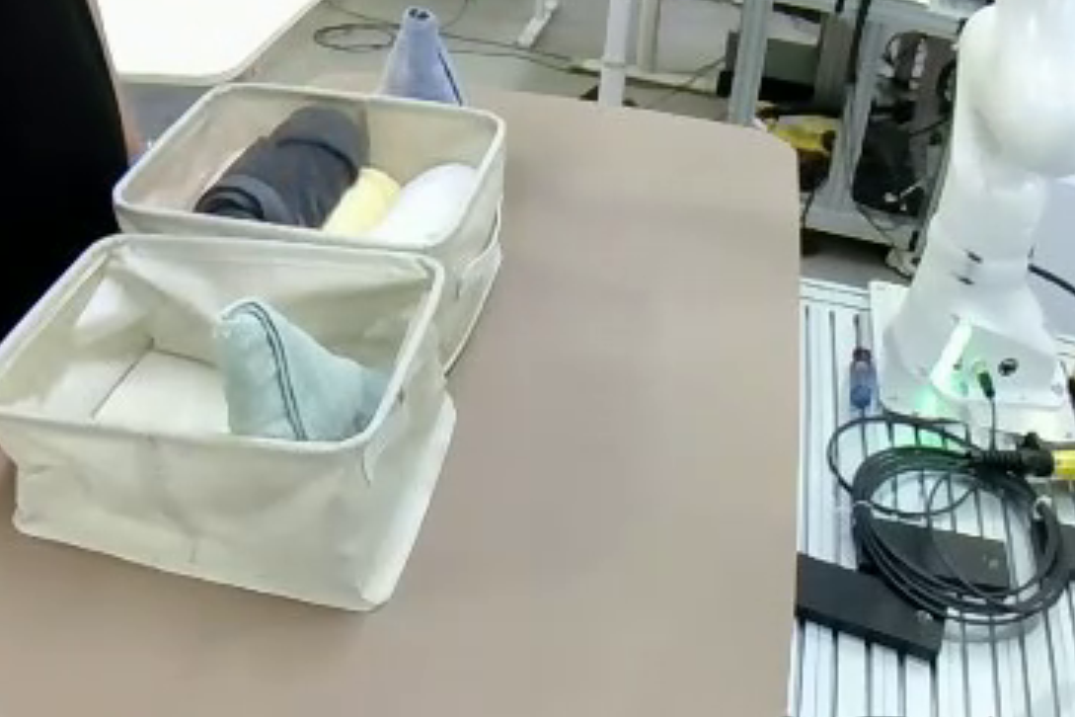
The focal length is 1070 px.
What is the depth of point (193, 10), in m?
1.491
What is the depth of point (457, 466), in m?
0.779
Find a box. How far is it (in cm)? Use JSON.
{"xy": [262, 522], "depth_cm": 64.5}
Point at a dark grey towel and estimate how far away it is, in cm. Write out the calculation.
Location: (294, 176)
Edges: (255, 144), (331, 215)
Span in the image = √((331 - 255)² + (215 - 144)²) = 104 px
Actual span ≈ 8.5 cm
Distance from the camera = focal length · actual span / span in the image = 1070 · 8.5 / 104 = 87.5 cm
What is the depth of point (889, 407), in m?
1.048
